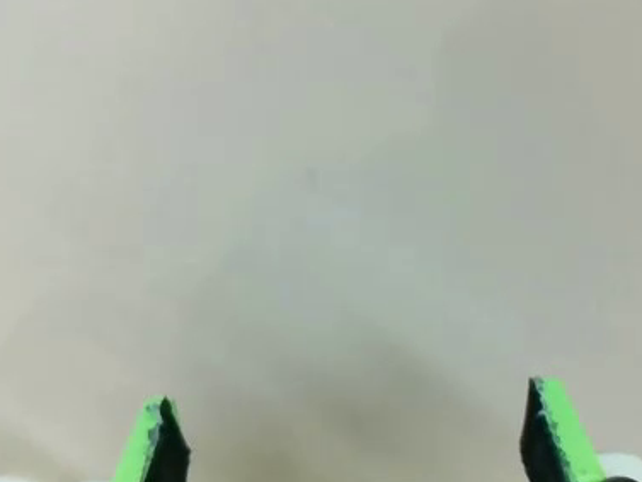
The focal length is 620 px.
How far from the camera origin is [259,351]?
263mm

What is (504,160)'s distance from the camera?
283 mm

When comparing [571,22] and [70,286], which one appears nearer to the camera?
[70,286]

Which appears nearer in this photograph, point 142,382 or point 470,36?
point 142,382

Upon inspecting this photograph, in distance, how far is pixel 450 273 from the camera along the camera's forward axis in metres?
0.274

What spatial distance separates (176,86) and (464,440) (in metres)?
0.208

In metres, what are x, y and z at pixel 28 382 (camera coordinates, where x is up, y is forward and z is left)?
(-0.063, 0.254, 0.133)

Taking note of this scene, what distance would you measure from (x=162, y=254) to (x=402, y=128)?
0.401ft

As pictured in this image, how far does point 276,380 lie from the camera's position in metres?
0.262

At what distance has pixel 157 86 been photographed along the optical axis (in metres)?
0.274

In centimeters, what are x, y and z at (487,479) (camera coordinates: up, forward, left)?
(-11.0, 26.4, -7.7)

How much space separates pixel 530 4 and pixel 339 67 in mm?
110

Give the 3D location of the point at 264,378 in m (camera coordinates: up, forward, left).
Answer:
(-0.059, 0.262, 0.024)

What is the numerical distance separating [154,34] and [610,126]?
0.231m

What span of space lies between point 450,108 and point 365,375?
0.425 ft

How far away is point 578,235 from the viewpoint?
28.1cm

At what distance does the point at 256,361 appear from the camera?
0.862 feet

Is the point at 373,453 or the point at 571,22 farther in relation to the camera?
the point at 571,22

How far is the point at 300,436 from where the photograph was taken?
26.0cm

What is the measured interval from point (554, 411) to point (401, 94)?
193 mm

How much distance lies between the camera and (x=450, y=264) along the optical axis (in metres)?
0.274
